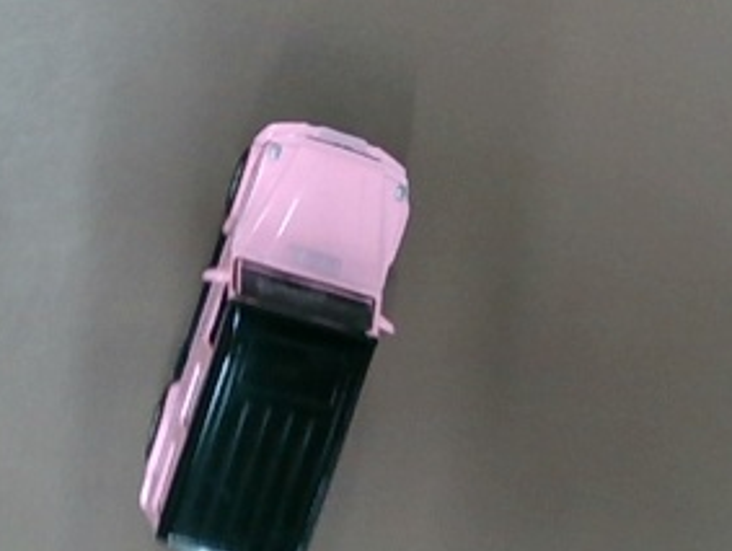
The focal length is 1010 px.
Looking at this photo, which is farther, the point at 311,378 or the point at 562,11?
the point at 562,11

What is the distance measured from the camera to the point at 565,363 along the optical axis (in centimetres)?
34.6

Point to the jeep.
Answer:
(278,386)

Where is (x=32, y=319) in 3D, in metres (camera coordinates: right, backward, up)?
(-0.101, -0.308, -0.013)

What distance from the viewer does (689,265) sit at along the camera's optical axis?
0.349m

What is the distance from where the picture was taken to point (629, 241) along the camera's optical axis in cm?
34.3

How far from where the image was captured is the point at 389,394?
13.20 inches

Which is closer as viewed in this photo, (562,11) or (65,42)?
(65,42)

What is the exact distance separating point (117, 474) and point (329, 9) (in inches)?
6.33

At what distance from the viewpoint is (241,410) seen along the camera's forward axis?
10.85 inches

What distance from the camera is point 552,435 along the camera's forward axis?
350mm

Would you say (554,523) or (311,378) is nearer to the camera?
(311,378)

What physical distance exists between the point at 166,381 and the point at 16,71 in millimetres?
105

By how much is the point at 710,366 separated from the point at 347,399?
149mm

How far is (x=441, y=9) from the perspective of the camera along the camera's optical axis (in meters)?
0.316

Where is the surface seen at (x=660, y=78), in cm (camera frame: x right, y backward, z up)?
(10.0, -33.5, 6.7)

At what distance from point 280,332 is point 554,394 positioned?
0.387ft

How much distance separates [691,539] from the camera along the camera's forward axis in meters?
0.368
